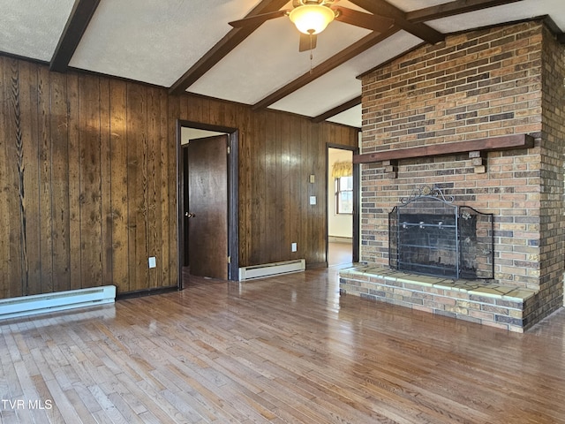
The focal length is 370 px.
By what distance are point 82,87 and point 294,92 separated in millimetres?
2466

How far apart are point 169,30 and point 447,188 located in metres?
3.05

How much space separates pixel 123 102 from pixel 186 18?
1.37 metres

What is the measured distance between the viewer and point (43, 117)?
3520mm

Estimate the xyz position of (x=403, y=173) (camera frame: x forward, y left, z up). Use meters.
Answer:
(4.15, -1.36, 0.43)

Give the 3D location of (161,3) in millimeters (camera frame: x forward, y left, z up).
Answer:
(2844, 938, 1613)

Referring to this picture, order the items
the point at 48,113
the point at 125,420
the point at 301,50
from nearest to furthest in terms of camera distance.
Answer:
the point at 125,420
the point at 301,50
the point at 48,113

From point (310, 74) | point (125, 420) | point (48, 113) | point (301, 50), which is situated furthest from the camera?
point (310, 74)

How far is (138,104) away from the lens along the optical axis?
409cm

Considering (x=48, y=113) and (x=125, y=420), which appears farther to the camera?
(x=48, y=113)

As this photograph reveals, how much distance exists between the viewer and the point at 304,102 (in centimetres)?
520

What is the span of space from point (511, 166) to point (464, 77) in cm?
100

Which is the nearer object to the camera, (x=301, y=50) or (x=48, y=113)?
(x=301, y=50)

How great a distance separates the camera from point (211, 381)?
7.11ft

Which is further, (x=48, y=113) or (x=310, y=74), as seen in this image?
(x=310, y=74)

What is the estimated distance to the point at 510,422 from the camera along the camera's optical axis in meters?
1.75

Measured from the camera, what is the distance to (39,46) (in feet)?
10.6

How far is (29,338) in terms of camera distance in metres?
2.86

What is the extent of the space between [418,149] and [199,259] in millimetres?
3309

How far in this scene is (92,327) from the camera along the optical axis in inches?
123

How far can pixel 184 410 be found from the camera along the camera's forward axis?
6.12ft

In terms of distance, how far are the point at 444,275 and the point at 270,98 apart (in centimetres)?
300

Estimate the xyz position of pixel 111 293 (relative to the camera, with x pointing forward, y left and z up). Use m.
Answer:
(3.86, 1.79, -0.86)
